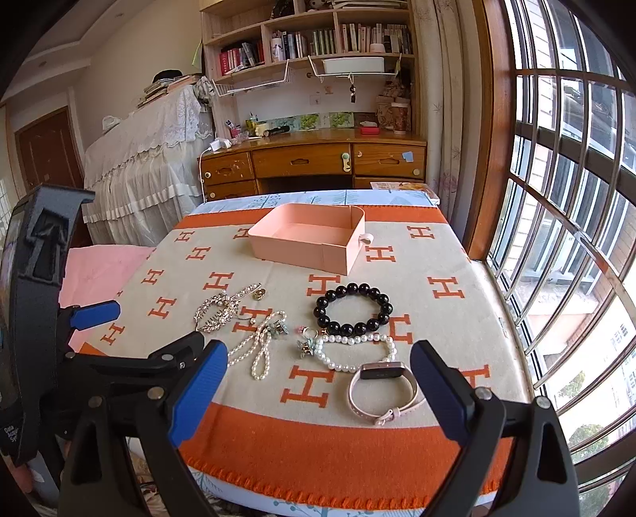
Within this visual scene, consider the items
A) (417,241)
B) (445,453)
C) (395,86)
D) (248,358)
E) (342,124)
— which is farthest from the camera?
(342,124)

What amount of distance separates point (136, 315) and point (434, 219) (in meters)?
0.595

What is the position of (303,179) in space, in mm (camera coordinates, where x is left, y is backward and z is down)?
(81, -1211, -495)

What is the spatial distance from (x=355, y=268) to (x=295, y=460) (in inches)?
10.66

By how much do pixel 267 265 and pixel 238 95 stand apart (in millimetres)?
1588

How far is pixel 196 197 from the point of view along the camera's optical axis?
1299 millimetres

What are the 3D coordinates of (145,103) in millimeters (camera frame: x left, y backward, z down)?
(1235, -1066, -1210)

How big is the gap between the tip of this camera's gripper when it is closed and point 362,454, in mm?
131

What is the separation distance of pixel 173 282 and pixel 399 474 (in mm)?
437

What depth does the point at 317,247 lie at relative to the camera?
1.118 ft

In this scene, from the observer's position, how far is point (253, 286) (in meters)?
0.351

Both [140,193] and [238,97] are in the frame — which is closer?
[140,193]

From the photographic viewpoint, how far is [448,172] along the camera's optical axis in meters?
0.905

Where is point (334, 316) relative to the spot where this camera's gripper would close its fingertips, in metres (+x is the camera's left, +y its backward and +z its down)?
(-0.018, -0.166, 0.015)

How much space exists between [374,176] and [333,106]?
27.04 inches

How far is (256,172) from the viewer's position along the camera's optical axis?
113.7 cm

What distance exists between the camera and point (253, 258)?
1.346 ft

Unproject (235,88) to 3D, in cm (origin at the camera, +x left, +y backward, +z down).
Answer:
(56.3, -121.1, -124.5)

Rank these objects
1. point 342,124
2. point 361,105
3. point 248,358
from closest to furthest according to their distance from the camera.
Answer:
point 248,358
point 361,105
point 342,124

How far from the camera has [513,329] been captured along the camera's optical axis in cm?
58.7

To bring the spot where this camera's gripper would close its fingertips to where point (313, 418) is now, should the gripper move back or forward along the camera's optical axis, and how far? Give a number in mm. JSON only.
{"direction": "forward", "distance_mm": 70}

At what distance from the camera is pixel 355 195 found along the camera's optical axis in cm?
58.7

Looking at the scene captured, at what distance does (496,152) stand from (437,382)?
2.939 feet

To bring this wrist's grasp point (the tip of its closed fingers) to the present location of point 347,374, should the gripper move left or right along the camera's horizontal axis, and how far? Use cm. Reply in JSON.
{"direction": "right", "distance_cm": 2.8}

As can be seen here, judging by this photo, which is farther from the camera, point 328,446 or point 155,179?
point 155,179

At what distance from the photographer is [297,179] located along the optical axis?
1.219 meters

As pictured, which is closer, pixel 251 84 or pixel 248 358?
pixel 248 358
